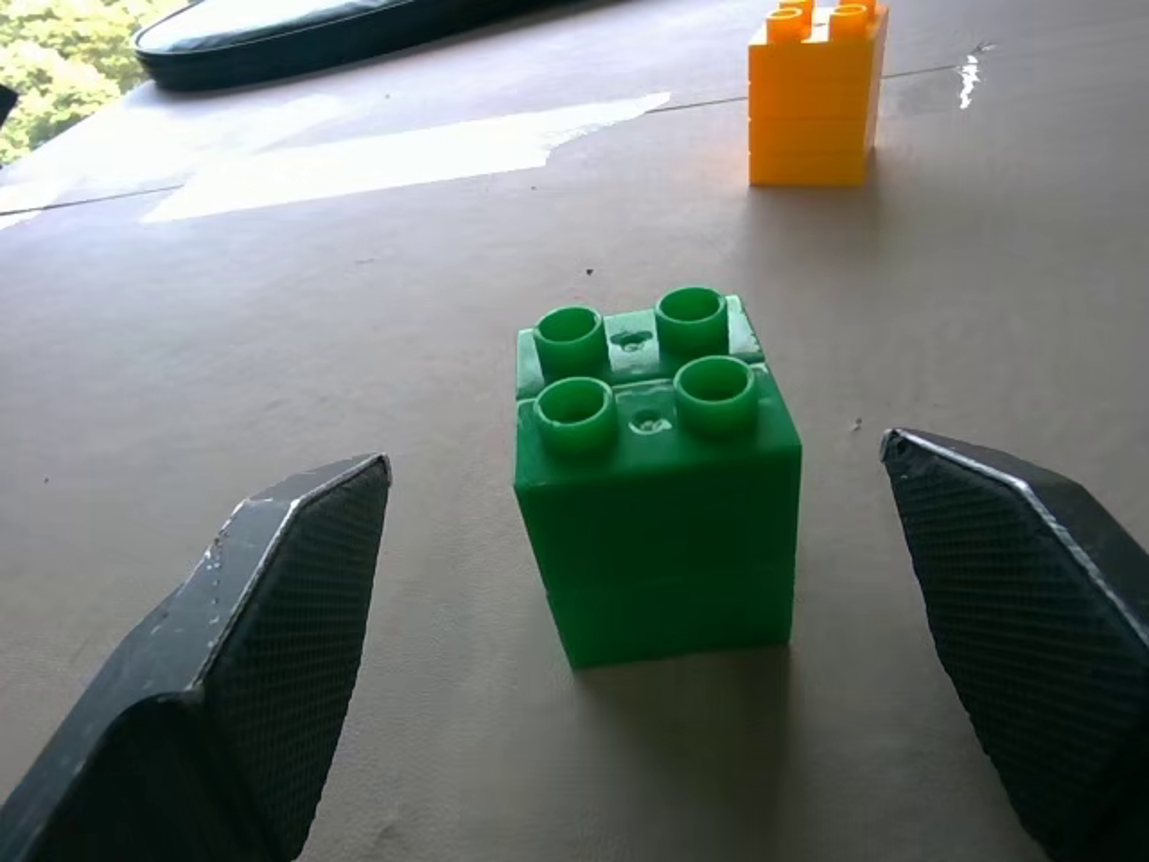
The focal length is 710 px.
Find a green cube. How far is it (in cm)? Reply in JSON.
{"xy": [656, 482], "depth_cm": 8.7}
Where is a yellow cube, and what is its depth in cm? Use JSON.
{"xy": [817, 92], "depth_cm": 20.4}
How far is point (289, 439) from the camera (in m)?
0.17
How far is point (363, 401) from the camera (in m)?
0.18
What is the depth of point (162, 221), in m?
0.31
